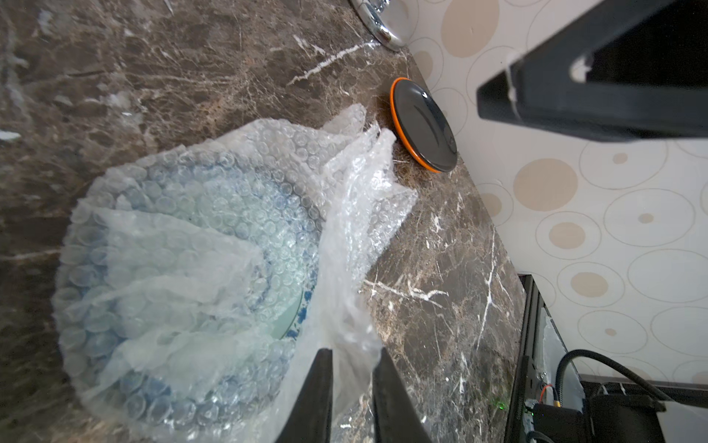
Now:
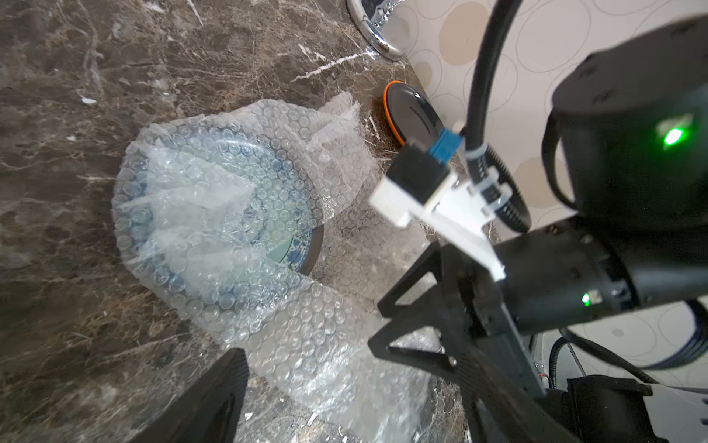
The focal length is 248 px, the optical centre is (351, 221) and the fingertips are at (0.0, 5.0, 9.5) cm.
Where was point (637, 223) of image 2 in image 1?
out of view
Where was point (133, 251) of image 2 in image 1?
[90, 377]
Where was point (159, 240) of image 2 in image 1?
[128, 355]
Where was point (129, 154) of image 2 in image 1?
[78, 223]
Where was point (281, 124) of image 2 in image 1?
[286, 152]
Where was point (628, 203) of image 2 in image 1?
out of view
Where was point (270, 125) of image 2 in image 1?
[271, 152]
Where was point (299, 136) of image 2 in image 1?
[308, 166]
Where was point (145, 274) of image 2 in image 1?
[111, 410]
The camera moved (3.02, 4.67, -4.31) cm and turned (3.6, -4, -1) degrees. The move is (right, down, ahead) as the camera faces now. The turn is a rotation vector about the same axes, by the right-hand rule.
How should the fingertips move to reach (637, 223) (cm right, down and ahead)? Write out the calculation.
In image 1: out of view, so can't triangulate
Depth by eye ~ 11.1 cm
Right of the camera = (x - centre x) * depth / focal length = (637 - 351) * 11.1 / 248 = 12.8 cm
Down from the camera = (y - centre y) * depth / focal length = (223 - 221) * 11.1 / 248 = 0.1 cm
Offset = (right, down, depth) - fingertips = (12.8, 0.1, 11.1) - (0.0, 5.0, 9.5) = (12.8, -4.9, 1.6) cm
Is that point where the fingertips would close? no
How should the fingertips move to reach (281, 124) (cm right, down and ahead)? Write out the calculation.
In image 1: (286, 152)
Lens distortion: small, but non-square pixels can throw off triangulation
Depth by eye ~ 23.2 cm
Right of the camera ~ -6.5 cm
Down from the camera ~ -8.4 cm
Offset = (right, down, depth) - fingertips = (-6.5, -8.4, 23.2) - (0.0, 5.0, 9.5) = (-6.5, -13.4, 13.7) cm
Is that point where the fingertips would close? no
